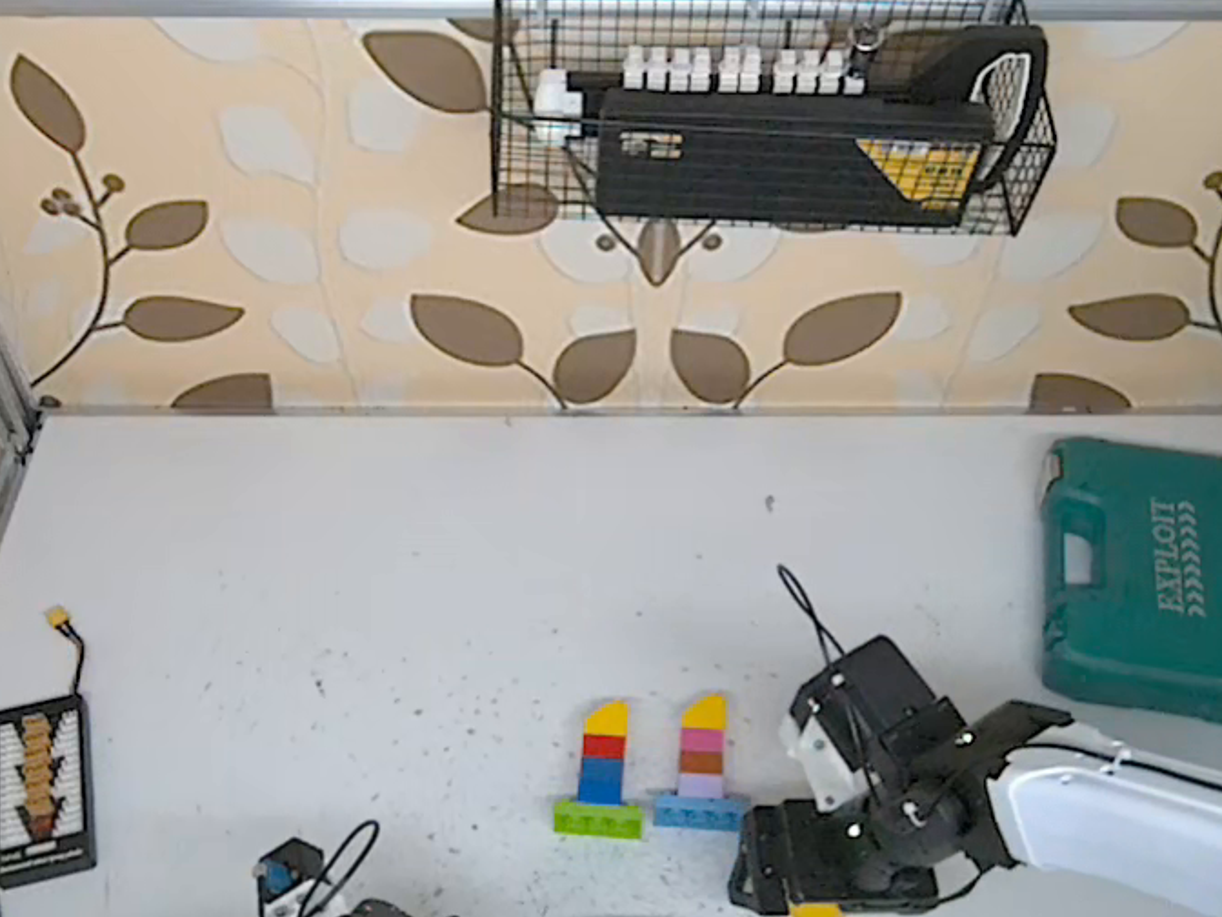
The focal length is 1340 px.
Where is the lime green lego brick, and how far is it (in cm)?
(570, 819), 95.7 cm
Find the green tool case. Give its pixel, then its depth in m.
(1173, 579), 1.040 m
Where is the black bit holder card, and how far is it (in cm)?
(40, 757), 99.1 cm
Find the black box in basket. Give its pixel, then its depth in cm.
(906, 142), 84.3 cm
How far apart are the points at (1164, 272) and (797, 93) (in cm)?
46.1
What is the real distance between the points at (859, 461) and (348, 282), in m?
0.479
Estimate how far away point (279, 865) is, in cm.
75.1
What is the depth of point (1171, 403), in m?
1.243
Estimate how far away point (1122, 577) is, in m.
1.047
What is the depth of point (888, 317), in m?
1.185
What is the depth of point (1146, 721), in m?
1.017
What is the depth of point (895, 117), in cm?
84.5
